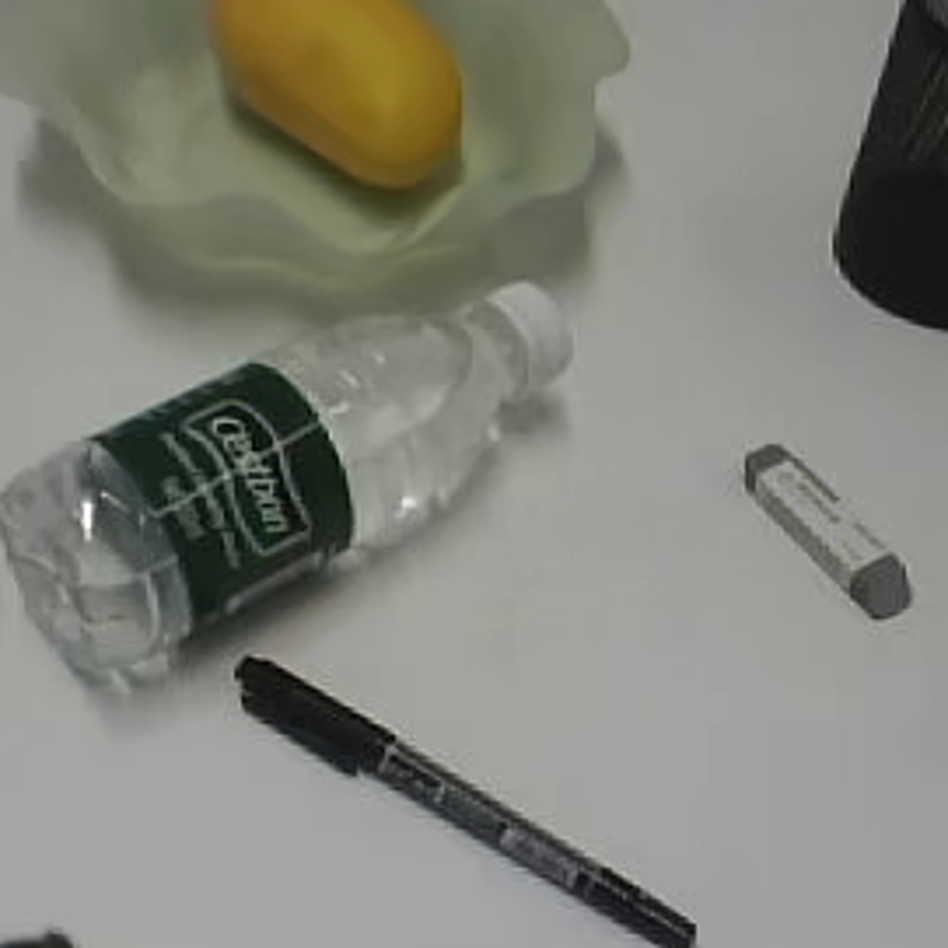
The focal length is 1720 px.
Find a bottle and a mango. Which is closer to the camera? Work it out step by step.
Bottle: at (327, 446), depth ≈ 46.0 cm
Mango: at (327, 54), depth ≈ 57.6 cm
Comparison: 46.0 < 57.6
Closer to the camera: bottle
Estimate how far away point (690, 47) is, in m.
0.682
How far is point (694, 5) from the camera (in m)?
0.700
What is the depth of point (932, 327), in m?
0.585
